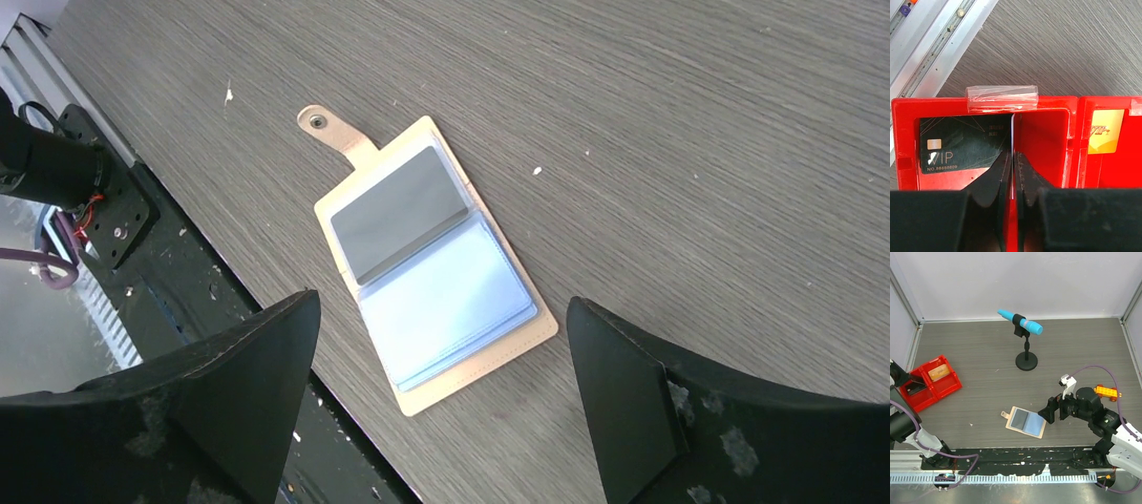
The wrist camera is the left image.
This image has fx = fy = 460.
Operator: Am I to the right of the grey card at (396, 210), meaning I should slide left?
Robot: Yes.
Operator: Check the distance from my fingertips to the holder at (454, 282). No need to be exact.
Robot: 11 centimeters.
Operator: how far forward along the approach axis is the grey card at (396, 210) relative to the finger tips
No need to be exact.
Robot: 12 centimeters.
